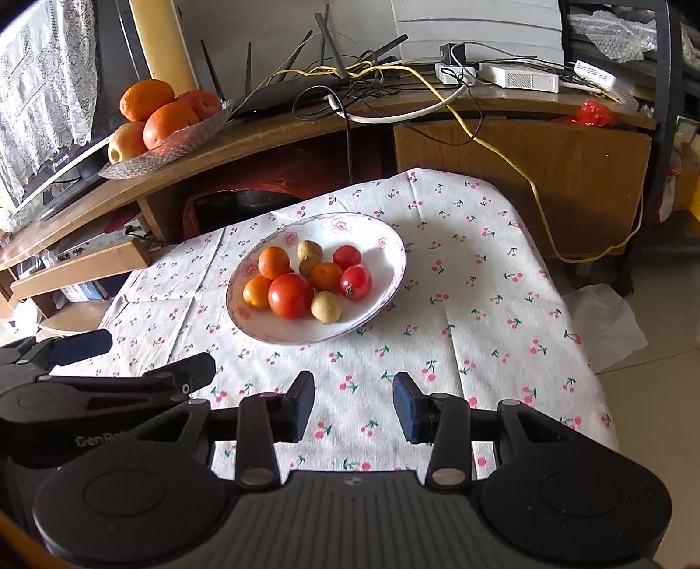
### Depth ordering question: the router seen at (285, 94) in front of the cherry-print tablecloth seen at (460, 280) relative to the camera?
no

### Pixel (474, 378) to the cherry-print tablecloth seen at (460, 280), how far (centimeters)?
10.6

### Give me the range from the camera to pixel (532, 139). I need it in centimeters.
35.7

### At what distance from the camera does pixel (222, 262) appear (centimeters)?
42.0

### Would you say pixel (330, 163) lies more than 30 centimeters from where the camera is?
yes

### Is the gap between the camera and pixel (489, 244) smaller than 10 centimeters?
no

